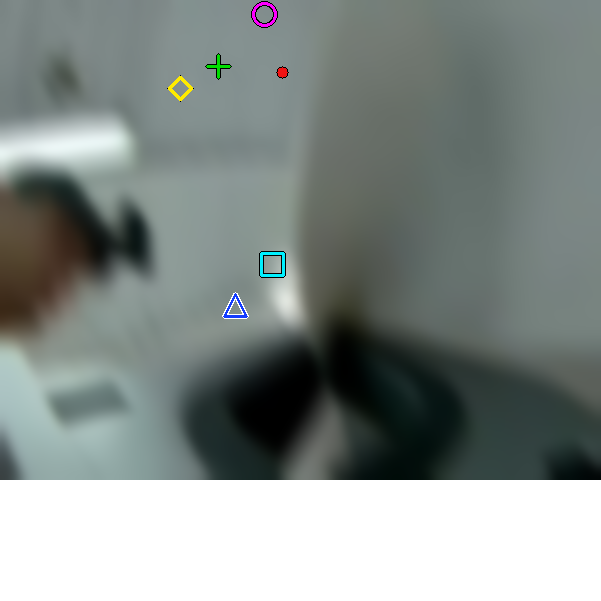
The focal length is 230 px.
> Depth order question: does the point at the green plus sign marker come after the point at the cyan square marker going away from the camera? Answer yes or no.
no
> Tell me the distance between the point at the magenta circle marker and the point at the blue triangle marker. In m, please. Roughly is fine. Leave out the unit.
3.1
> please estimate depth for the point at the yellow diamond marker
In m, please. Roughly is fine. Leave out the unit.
1.3
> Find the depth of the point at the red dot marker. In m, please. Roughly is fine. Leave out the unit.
1.7
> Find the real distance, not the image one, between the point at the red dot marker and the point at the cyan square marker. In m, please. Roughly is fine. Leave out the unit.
2.1
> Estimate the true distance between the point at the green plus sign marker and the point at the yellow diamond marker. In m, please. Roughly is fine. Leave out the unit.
0.3
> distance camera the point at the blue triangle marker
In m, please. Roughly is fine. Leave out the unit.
3.0
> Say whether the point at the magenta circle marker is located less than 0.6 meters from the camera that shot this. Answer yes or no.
no
